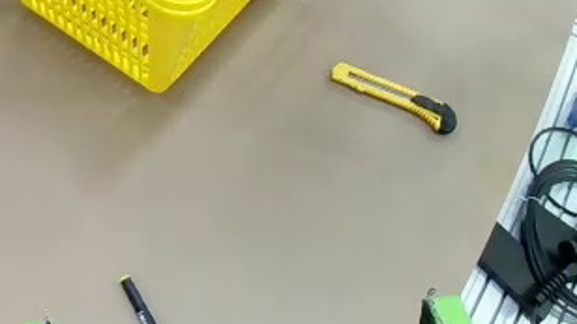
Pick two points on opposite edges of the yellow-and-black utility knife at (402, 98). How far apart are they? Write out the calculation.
Actual size ≈ 14.4 cm
Edge pixels: (336, 65), (455, 125)
Size in the image = √((455 − 336)² + (125 − 65)²) = 133 px
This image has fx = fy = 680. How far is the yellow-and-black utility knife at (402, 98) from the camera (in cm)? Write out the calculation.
Depth = focal length × actual size ÷ size in the image = 680 × 14.4 ÷ 133 = 73.6 cm
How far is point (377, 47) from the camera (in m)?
0.737
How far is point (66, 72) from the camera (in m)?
0.666
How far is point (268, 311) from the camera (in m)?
0.574
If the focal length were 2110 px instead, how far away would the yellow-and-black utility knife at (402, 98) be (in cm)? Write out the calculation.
Depth = focal length × actual size ÷ size in the image = 2110 × 14.4 ÷ 133 = 228.5 cm
